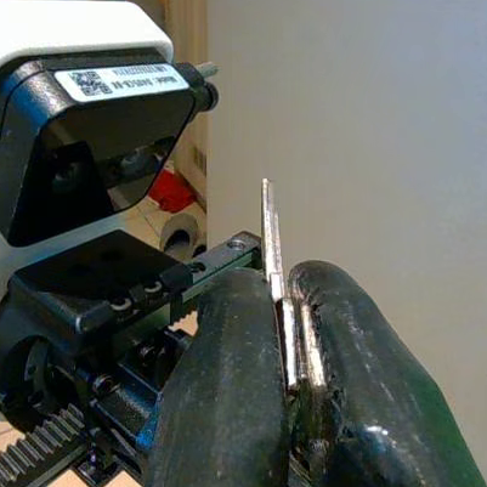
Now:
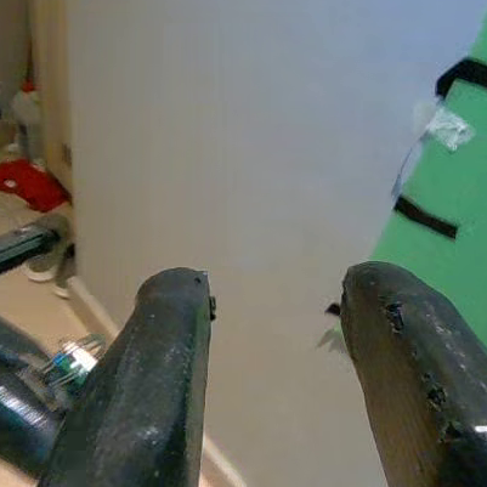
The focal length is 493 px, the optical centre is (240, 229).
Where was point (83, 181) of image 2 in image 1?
[216, 183]
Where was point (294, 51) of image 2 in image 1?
[480, 26]
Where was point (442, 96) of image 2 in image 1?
out of view
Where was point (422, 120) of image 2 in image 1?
out of view
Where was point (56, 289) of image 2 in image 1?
hidden
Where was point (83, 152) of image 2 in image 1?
[217, 153]
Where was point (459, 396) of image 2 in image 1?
on the gripper
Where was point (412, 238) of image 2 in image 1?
out of view
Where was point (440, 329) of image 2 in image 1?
on the gripper
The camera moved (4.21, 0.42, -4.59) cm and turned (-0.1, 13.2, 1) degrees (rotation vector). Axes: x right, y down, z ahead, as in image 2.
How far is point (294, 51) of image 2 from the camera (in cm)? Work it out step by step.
In image 1: (480, 26)
Lens distortion: small
With the camera's turn undone = (480, 26) rotated by (0.1, -13.2, -1) degrees = (349, 38)
Shift in x = 349 − 294 = 55 px
Pixels from centre = 349 − 240 = 109 px
Depth = (focal length × move right − pixels from centre × move ahead) ÷ shift = (493 × 4.21 − 109 × (-4.59)) ÷ 55 = (2075.53 − (-500.31)) ÷ 55 = 2575.84 ÷ 55 = 46.8 cm
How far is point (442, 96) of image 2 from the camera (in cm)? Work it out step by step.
In image 1: out of view, so can't triangulate
Estimated depth ≈ 36.5 cm
